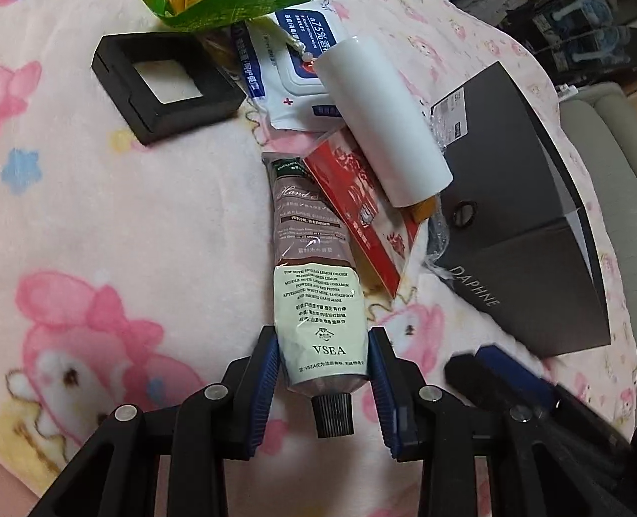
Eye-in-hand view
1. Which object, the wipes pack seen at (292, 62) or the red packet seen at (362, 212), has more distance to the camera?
The wipes pack.
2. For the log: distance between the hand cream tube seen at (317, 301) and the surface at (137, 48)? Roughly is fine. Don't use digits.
Six inches.
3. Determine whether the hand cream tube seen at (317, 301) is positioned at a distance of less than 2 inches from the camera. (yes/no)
No.
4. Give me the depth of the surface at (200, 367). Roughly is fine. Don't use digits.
Four inches.
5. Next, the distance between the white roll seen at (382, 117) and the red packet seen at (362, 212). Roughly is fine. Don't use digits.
Two inches.
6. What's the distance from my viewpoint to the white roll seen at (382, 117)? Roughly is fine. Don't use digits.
Six inches.
